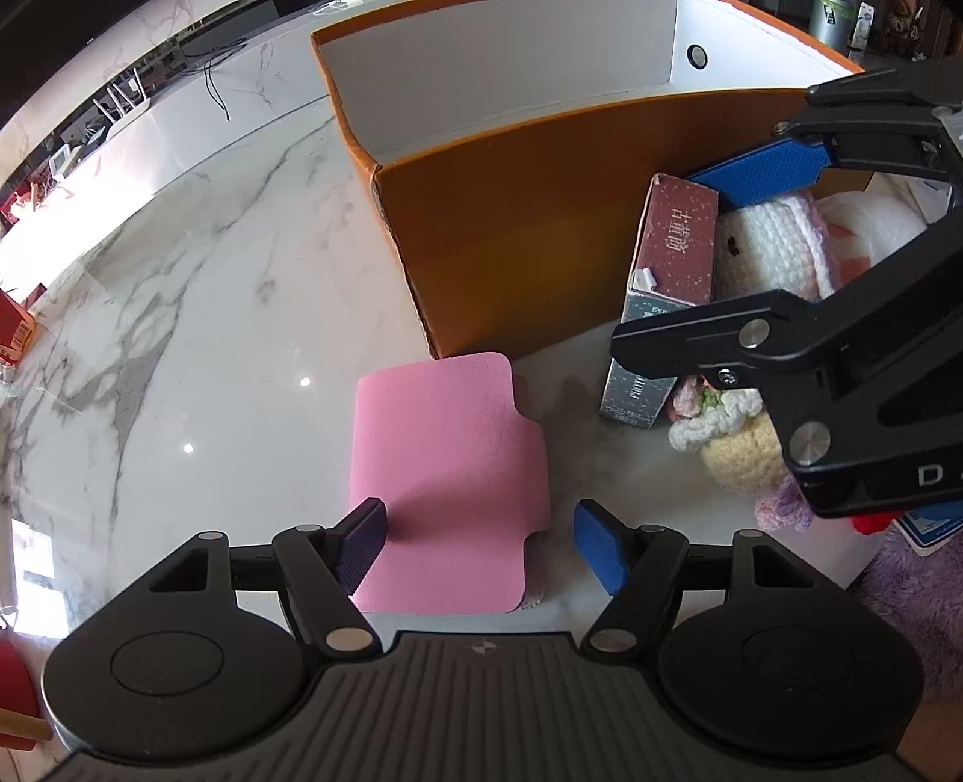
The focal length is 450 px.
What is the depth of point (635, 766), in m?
0.035
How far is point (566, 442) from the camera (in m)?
0.187
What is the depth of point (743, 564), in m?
0.074
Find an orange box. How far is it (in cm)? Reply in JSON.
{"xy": [512, 228], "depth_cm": 13.6}
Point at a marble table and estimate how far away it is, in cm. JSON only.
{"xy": [199, 337], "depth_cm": 24.6}
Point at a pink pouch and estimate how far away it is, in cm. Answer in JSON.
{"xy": [449, 475], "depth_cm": 15.8}
